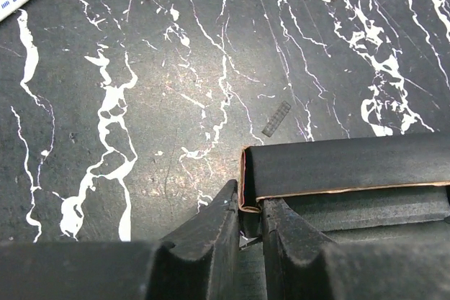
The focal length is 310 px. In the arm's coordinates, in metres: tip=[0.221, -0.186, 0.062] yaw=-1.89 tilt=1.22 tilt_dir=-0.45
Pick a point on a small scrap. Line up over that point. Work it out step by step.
Small scrap: pixel (279, 116)
Where the gripper would land: (250, 189)
Error right in the image ≈ 0.036 m
Error up in the image ≈ 0.063 m
Image right, in the arm's axes = (cos(yaw), sin(yaw)) = (cos(-1.89), sin(-1.89)) = (-0.314, -0.949)
Image up, in the arm's axes = (-sin(yaw), cos(yaw)) = (0.949, -0.314)
Move = error right · image right + error up · image up = 0.036 · (-0.314, -0.949) + 0.063 · (0.949, -0.314) = (0.048, -0.054) m
Goal = tip + move = (0.221, -0.186) + (0.048, -0.054) = (0.269, -0.240) m
Distance to move = √(0.048² + (-0.054)²) = 0.072 m
Lined up already (within 0.02 m)? 0.072 ≥ 0.02, so no
